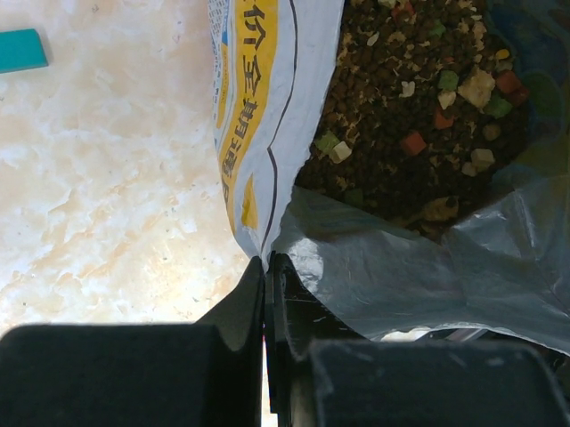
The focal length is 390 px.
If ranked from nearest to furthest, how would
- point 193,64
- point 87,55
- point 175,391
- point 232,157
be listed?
point 175,391 → point 232,157 → point 87,55 → point 193,64

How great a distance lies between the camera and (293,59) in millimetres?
114

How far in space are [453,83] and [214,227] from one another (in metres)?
0.249

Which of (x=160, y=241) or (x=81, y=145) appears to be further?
(x=160, y=241)

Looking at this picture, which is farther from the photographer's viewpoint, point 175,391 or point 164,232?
point 164,232

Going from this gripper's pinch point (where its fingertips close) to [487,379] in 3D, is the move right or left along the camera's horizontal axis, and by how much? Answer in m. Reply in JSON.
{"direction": "right", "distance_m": 0.023}

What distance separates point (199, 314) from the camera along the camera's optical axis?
0.365 metres

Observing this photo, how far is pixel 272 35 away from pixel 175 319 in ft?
0.988

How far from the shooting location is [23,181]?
0.297m

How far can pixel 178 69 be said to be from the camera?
33.0cm

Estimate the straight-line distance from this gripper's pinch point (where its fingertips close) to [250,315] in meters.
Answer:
0.058

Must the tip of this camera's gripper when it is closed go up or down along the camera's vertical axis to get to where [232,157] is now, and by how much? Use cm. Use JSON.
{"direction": "up", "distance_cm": 4.0}

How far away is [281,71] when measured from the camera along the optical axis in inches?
4.62

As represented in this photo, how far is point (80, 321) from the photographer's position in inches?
12.84

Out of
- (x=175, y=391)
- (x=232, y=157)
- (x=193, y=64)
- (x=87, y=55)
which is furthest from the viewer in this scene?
(x=193, y=64)

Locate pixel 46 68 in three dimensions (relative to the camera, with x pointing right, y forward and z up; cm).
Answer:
(-18.8, 29.3, 11.4)

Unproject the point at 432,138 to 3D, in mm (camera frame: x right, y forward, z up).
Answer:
(130, 344, 67)

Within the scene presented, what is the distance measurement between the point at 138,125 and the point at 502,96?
31.7 cm

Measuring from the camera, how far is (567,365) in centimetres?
37.2

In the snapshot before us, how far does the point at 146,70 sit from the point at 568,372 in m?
0.477

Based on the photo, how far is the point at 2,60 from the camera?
272 millimetres

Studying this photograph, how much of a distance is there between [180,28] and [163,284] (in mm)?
227

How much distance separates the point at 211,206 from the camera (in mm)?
356

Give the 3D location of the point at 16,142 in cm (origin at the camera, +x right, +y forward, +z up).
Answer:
(-21.1, 29.2, 5.6)

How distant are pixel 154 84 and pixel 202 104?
0.043 meters

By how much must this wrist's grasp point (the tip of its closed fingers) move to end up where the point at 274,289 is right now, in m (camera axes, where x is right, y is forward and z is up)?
(0.002, -0.036, -0.003)
